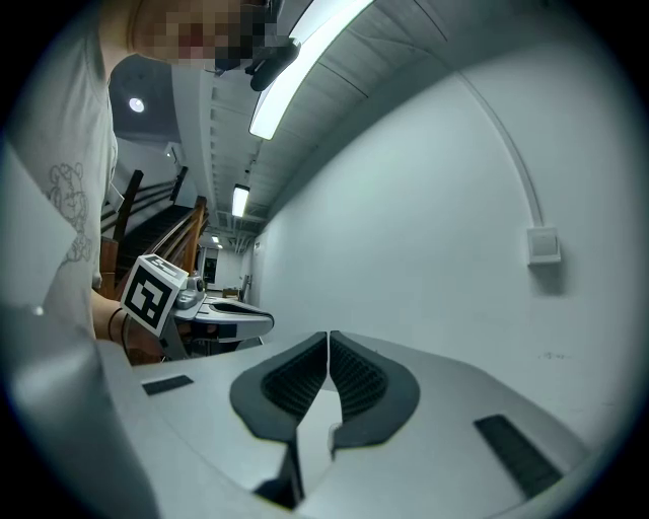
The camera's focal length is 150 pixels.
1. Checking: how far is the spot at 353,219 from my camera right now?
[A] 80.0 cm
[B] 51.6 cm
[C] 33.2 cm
[A] 80.0 cm
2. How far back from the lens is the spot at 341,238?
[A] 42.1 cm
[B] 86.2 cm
[B] 86.2 cm
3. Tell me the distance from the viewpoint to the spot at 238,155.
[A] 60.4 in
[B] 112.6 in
[A] 60.4 in
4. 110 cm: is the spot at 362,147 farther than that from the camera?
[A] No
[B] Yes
[A] No
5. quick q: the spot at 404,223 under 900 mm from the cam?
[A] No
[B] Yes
[B] Yes
